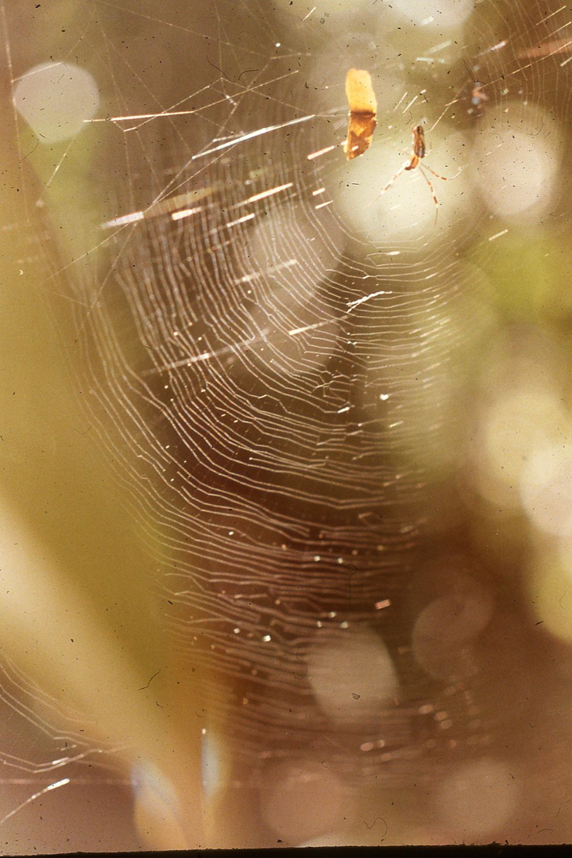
How far is the spider from me, looking through this camera? Round it.
12 centimeters or so.

length the yellow leaf fragment please
Round it.
I'd say 2 centimeters.

what is distance of the yellow leaf fragment to the camera
Round it.
Somewhere near 12 centimeters.

